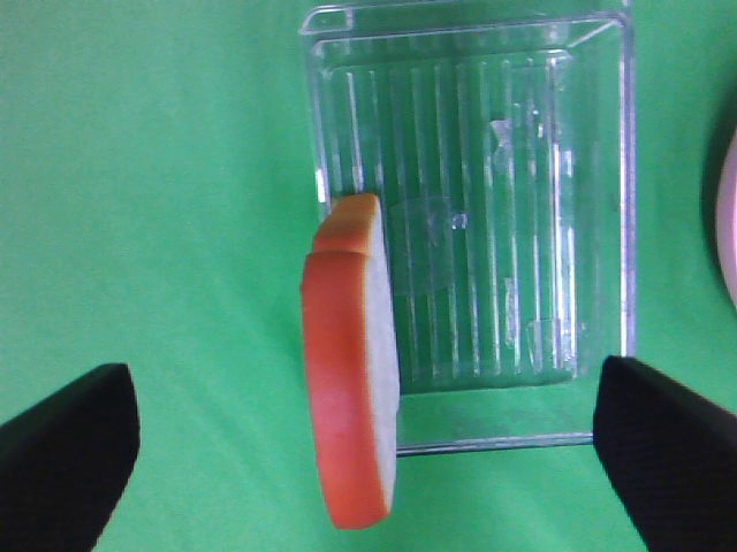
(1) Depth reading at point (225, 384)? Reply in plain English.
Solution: 302 millimetres, roughly.
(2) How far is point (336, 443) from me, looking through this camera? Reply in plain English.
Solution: Maybe 155 millimetres.
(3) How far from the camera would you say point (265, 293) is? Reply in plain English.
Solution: I'd say 294 millimetres.
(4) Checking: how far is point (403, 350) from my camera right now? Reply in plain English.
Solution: Maybe 302 millimetres.
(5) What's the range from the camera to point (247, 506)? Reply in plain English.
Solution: Depth: 315 millimetres.
